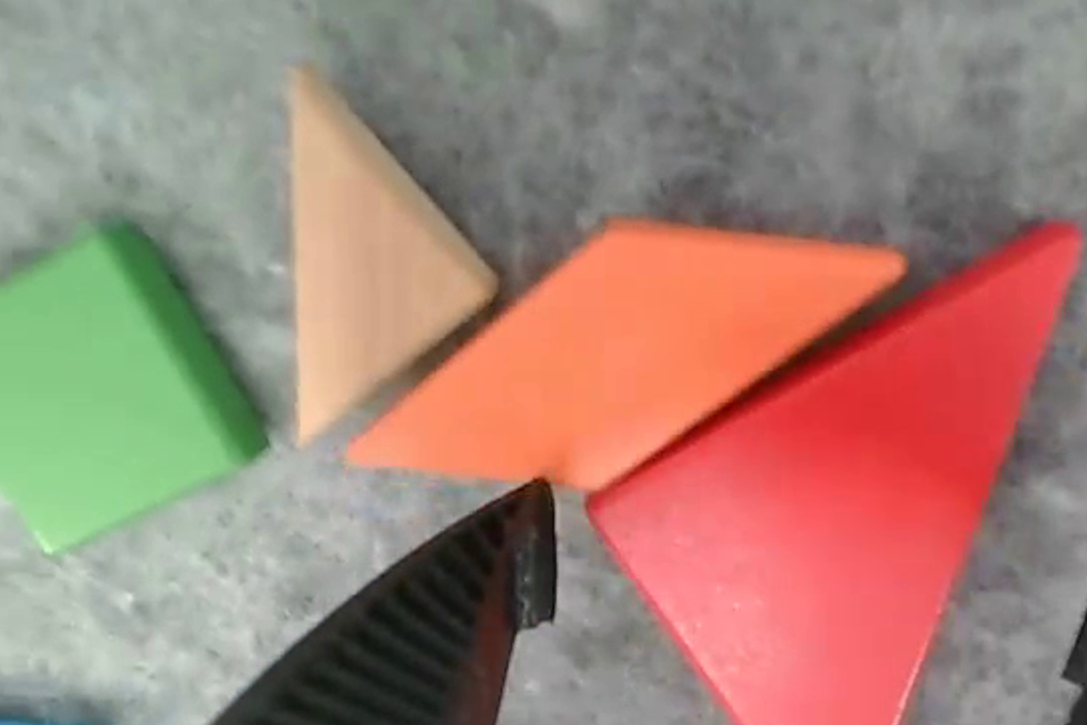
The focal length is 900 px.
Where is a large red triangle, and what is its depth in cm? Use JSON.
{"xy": [867, 473], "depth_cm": 12.3}
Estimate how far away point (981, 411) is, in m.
0.119
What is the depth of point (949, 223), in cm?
11.8
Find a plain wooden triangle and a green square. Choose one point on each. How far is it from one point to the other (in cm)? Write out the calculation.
Plain wooden triangle: at (363, 271), depth ≈ 12.3 cm
Green square: at (95, 383), depth ≈ 12.9 cm
Gap across the image ≈ 4.3 cm
Depth gap = 12.9 − 12.3 = 0.6 cm
Straight-line distance = √(gap across the image² + depth gap²) = √(4.3² + 0.6²) = 4.3 cm
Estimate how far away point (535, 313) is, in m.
0.122
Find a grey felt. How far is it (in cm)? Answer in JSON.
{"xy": [807, 51], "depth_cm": 11.3}
